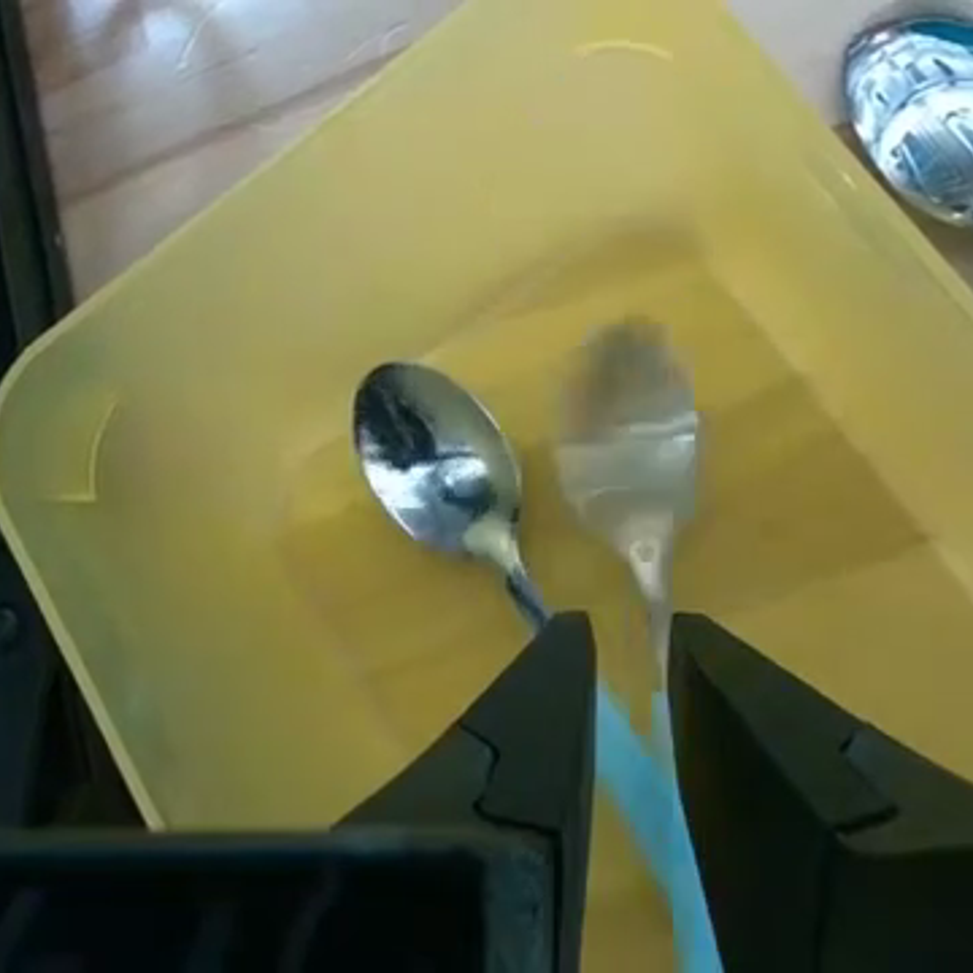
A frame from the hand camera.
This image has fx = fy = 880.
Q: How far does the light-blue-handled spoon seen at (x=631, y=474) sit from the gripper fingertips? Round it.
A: 6 centimetres.
